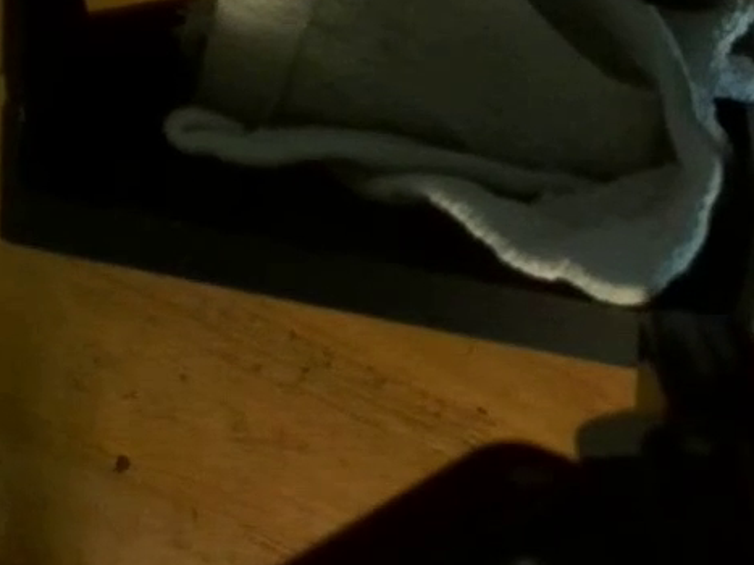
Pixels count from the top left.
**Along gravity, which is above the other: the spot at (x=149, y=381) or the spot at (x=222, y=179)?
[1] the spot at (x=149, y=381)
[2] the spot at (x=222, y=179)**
2

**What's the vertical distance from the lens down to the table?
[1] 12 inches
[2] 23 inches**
1

